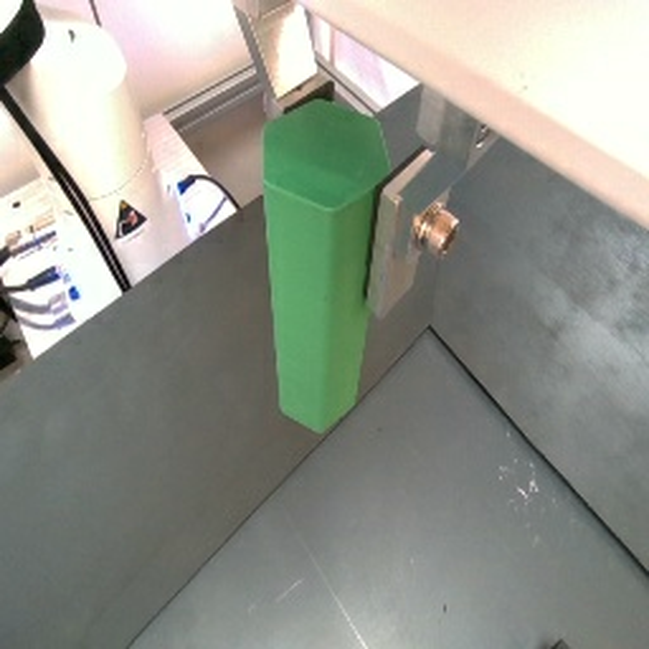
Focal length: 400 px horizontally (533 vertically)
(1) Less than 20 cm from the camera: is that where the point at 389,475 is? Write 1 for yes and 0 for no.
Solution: 0
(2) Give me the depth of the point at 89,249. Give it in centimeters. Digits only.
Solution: 43.2
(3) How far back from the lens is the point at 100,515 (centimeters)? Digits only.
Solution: 33.3
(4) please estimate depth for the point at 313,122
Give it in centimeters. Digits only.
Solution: 13.3
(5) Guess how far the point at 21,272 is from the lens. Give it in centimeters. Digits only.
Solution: 48.2
